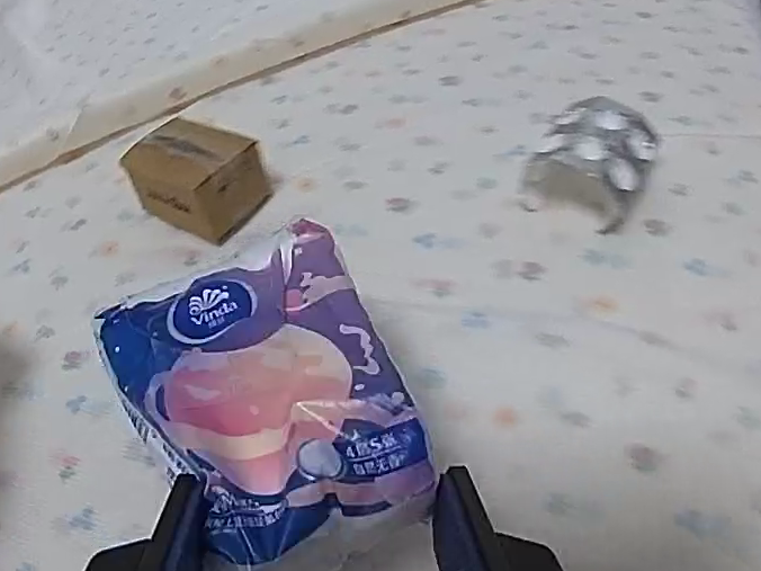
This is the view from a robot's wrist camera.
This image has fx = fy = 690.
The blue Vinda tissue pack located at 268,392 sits 12.8 cm from the camera.
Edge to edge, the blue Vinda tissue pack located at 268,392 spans 4.6 cm.
